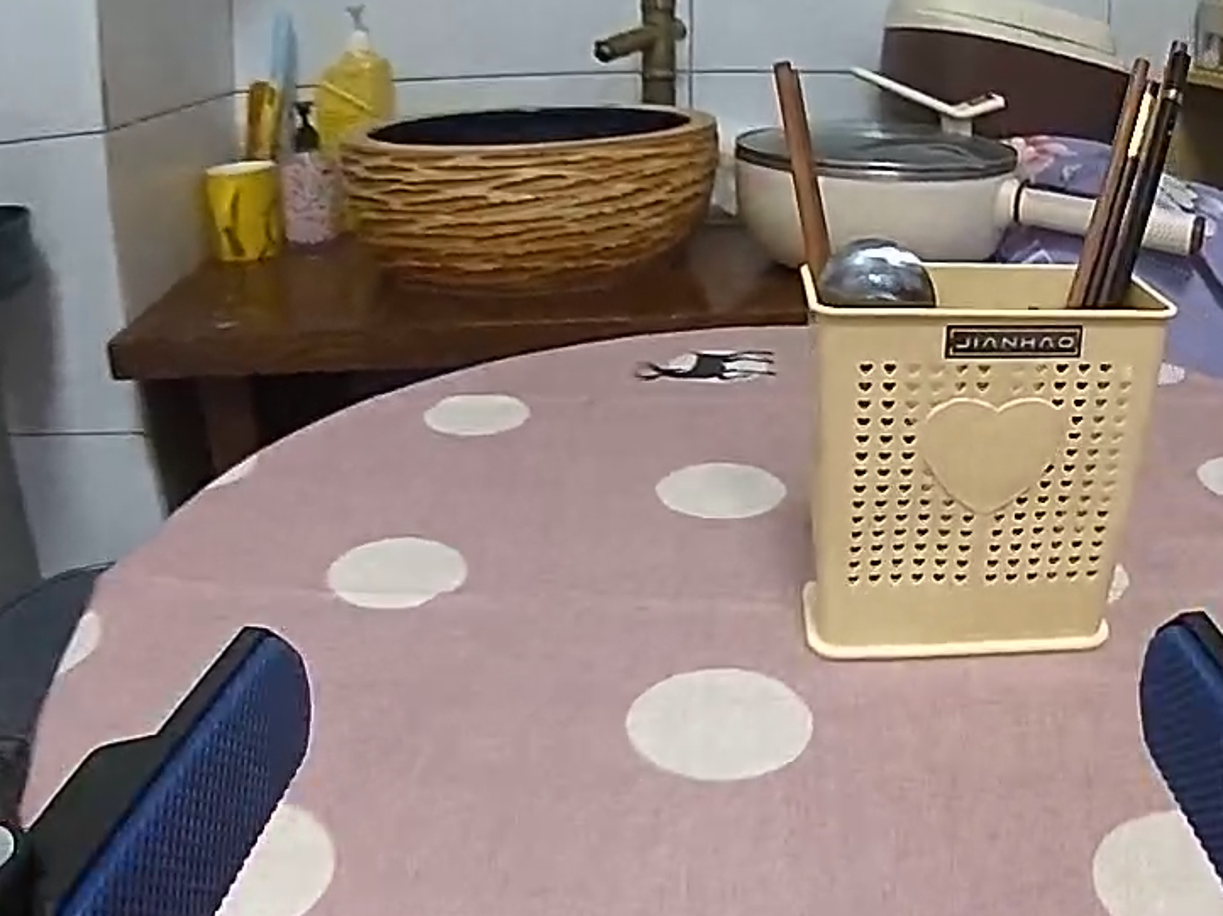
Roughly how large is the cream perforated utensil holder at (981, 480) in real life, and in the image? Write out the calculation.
Actual span ≈ 16.8 cm
Edge pixels: (986, 652), (990, 264)
Span in pixels = sqrt((990 - 986)^2 + (652 - 264)^2) = 388 px
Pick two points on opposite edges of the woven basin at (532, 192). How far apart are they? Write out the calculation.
Actual span ≈ 36.4 cm
Edge pixels: (338, 203), (711, 194)
Span in pixels = sqrt((711 - 338)^2 + (203 - 194)^2) = 373 px
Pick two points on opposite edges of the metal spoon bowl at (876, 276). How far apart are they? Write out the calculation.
Actual span ≈ 4.5 cm
Edge pixels: (815, 275), (929, 275)
Span in pixels = 929 - 815 = 114 px
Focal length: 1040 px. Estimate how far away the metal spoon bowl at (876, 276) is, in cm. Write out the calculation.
Depth = focal length * actual span / span in pixels = 1040 * 4.5 / 114 = 41.1 cm
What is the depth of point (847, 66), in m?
1.342
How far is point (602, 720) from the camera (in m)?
0.385
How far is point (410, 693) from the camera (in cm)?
39.7
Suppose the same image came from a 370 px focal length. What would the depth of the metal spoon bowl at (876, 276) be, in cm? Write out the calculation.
Depth = focal length * actual span / span in pixels = 370 * 4.5 / 114 = 14.6 cm
